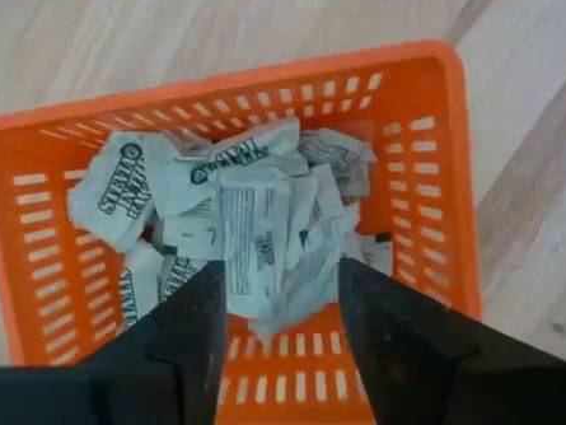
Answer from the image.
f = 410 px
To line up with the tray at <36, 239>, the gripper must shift left.
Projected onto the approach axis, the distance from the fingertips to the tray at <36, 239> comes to 1.6 in.
